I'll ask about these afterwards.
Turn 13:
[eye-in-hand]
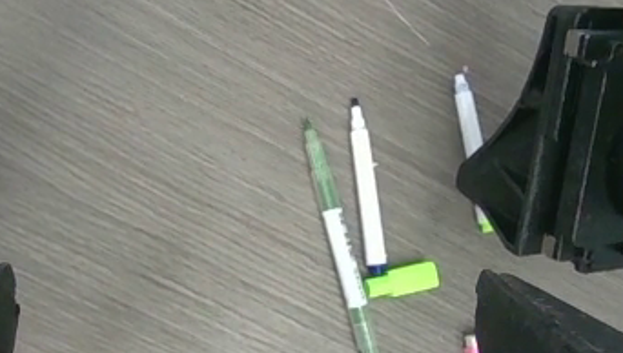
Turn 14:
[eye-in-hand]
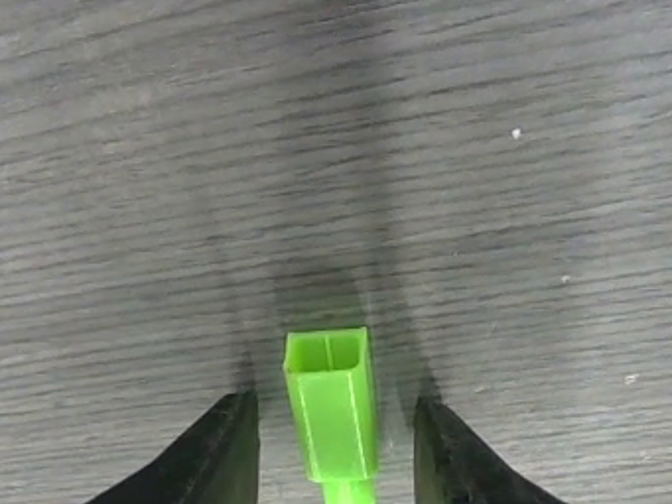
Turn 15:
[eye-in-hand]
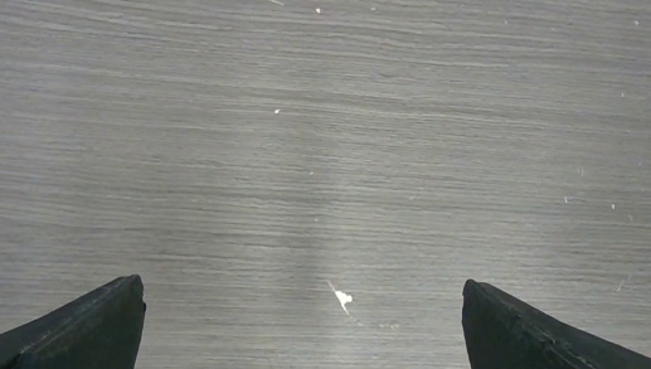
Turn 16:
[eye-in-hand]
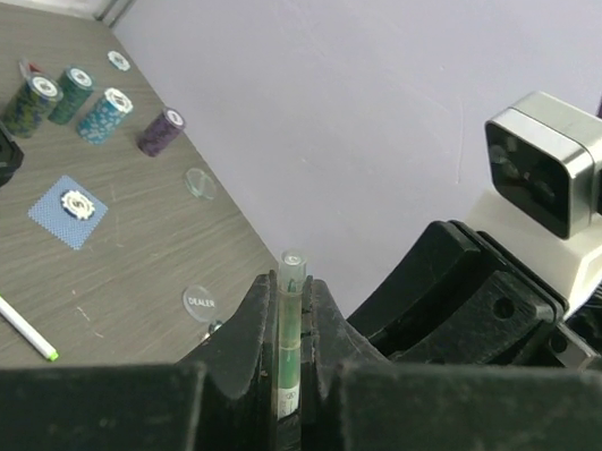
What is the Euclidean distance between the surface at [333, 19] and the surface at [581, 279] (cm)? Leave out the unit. 65.9
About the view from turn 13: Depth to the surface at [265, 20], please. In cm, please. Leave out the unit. 39.1
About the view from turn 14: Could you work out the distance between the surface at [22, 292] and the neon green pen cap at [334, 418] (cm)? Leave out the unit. 5.6
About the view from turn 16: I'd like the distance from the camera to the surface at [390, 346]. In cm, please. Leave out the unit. 19.7
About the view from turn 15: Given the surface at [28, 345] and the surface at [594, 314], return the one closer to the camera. surface at [28, 345]
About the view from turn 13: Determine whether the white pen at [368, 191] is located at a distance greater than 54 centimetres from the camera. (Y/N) N
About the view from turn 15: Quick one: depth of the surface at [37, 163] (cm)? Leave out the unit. 33.4
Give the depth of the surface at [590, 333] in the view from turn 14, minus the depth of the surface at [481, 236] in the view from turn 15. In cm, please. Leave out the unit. -22.5
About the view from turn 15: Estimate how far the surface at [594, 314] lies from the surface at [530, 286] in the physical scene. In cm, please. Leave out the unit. 5.0
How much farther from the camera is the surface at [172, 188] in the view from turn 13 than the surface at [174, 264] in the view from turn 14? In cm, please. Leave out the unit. 23.1
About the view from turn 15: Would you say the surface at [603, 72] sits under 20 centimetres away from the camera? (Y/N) N
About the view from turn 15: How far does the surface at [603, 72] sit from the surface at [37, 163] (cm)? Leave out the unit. 38.1
